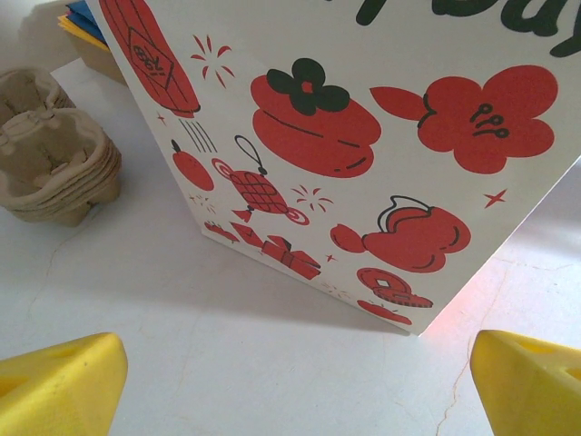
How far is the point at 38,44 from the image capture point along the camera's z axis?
50.8 centimetres

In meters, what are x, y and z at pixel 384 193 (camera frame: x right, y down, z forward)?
(0.041, -0.011, 0.158)

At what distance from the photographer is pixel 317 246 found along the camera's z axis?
9.20 inches

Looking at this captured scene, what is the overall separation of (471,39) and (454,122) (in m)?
0.03

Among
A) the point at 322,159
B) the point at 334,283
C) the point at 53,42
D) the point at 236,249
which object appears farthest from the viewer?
the point at 53,42

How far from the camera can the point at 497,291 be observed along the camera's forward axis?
0.946 feet

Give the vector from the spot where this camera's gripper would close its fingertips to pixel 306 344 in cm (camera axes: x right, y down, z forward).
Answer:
(1.0, 6.4, 18.3)

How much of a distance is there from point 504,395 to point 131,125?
45.5 cm

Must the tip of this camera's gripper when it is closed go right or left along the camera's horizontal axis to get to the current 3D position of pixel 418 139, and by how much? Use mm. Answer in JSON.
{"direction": "right", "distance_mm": 44}

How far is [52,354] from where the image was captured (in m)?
0.08

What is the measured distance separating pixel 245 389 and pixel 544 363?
230mm

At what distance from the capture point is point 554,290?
0.936 feet

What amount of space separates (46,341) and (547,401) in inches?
13.57

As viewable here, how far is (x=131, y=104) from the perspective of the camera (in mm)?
457

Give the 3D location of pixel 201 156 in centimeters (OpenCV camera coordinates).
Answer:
(-5.3, -3.6, 21.3)

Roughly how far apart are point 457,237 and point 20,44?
616 mm

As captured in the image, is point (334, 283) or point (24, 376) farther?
point (334, 283)

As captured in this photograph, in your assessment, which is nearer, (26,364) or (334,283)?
(26,364)

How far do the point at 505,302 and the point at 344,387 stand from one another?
0.15 metres

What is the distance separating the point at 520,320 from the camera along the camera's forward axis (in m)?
0.27

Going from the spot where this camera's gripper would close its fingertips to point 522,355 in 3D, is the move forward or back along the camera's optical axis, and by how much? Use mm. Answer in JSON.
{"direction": "back", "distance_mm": 19}

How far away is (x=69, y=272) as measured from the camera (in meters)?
0.33

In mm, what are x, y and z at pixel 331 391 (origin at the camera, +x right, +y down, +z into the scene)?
(29, 125, 257)

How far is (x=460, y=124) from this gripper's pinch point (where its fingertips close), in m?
0.09

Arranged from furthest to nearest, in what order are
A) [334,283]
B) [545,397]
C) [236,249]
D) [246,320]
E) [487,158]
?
[236,249] → [246,320] → [334,283] → [487,158] → [545,397]

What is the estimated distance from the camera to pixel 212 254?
1.070 ft

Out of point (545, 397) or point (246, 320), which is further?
point (246, 320)
